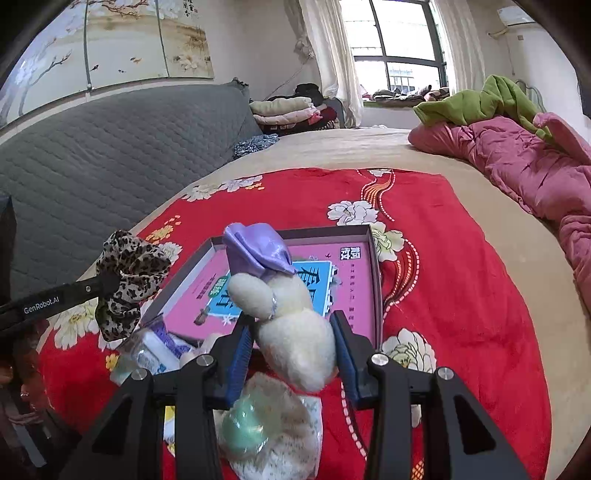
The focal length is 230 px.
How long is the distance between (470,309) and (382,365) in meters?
0.23

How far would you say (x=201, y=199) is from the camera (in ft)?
2.12

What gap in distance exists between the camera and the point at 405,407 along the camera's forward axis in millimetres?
50

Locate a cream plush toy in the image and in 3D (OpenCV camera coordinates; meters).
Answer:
(296,332), at (0.001, 0.032, 0.094)

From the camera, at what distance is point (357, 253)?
0.33 m

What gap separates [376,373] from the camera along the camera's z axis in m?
0.07

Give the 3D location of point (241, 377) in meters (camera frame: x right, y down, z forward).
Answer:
(-0.021, 0.048, 0.081)

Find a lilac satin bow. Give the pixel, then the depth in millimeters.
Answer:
[259,249], 111 millimeters

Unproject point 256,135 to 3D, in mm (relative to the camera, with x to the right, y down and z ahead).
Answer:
(-291, -961, 1574)

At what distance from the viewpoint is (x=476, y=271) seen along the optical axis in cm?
24.3

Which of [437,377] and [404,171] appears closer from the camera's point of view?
[437,377]

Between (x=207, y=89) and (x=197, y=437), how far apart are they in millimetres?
1630

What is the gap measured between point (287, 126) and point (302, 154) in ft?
3.02

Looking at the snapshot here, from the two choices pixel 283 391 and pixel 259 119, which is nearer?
pixel 283 391

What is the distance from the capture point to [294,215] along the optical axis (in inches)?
18.39

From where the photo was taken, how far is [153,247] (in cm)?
19.3

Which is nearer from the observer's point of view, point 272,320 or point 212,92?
point 272,320

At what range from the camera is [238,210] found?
0.54m

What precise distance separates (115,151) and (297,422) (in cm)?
92.9
